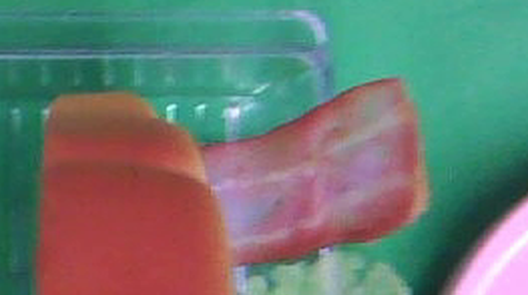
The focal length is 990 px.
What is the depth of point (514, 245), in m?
0.350
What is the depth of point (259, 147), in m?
0.338
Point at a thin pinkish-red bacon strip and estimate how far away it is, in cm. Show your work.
Pixel: (336, 175)
Opposite edges: (303, 115), (341, 242)
Apparent span = sqrt((341 - 303)^2 + (242 - 115)^2) = 133 px
Actual span: about 4.2 cm
Depth = focal length * actual span / apparent span = 990 * 4.2 / 133 = 31.3 cm
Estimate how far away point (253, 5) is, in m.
0.355
